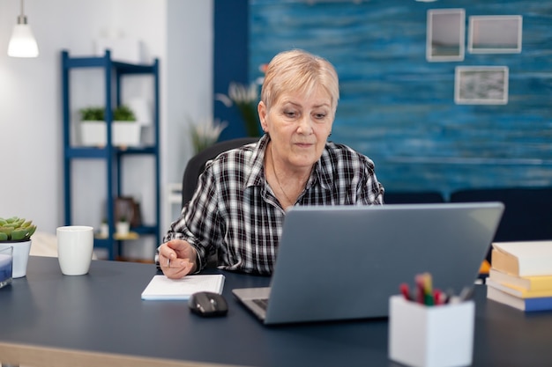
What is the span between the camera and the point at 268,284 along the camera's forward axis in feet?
5.05

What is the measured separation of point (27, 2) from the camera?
159 inches

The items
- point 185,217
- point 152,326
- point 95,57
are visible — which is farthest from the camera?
point 95,57

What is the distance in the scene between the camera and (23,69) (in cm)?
400

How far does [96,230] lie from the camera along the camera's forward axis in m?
4.59

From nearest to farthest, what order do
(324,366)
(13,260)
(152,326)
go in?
(324,366)
(152,326)
(13,260)

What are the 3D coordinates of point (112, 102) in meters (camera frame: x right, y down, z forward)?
(-1.04, -0.52, 4.50)

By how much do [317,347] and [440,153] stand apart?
366 centimetres

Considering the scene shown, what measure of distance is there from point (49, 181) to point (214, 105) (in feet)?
4.64

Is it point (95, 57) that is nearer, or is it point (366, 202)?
point (366, 202)

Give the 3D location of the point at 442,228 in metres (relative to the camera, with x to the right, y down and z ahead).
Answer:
(0.27, 0.07, 1.15)

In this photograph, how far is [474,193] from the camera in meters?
3.96

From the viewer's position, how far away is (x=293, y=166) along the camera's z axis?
1834 millimetres

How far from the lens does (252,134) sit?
4820mm

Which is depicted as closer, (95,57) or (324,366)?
(324,366)

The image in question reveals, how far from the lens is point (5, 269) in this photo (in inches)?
58.6

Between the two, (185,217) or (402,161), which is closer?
(185,217)

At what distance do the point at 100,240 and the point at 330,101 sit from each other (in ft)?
9.72

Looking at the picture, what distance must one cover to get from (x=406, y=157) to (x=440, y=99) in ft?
1.42

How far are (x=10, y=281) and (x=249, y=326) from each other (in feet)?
2.00

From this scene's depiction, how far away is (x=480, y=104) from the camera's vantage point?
4508mm

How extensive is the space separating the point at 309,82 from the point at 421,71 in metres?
3.09

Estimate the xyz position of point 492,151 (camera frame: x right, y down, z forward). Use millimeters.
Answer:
(1379, -202, 4508)
